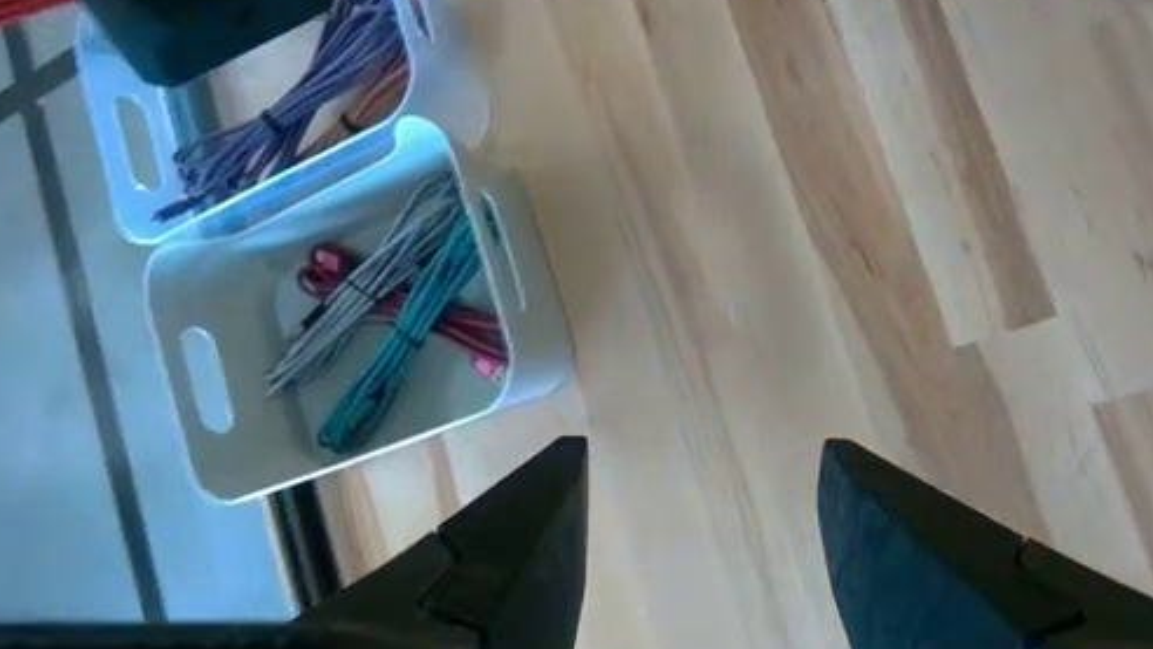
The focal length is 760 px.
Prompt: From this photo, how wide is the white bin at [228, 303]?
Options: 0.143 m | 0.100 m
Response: 0.143 m

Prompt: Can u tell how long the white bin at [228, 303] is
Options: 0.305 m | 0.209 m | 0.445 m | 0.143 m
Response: 0.209 m

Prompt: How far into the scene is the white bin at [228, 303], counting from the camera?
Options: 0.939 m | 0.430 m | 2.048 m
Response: 0.430 m

